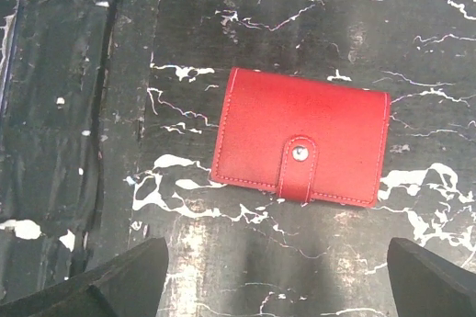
* **the red card holder at pixel column 301, row 140 physical width (millimetres):** 104
* **depth reading for the red card holder at pixel column 301, row 140 (millimetres):** 246
